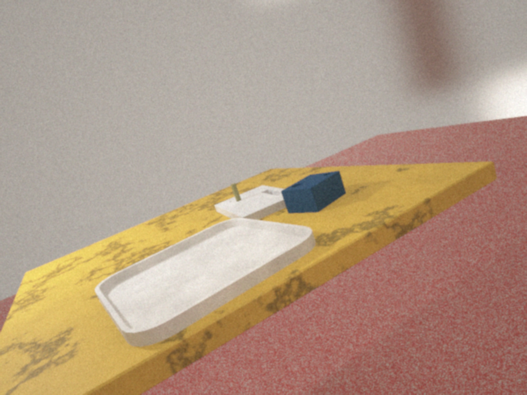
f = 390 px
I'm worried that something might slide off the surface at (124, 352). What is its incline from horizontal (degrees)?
0
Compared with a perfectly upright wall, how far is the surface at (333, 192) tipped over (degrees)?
0
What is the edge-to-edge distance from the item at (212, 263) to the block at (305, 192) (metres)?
0.064
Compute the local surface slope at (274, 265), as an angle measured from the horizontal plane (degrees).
90
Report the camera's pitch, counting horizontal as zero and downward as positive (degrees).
12
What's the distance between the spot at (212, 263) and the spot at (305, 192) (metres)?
0.191
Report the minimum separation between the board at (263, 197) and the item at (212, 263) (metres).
0.005
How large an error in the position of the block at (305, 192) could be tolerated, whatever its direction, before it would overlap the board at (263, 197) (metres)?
0.018
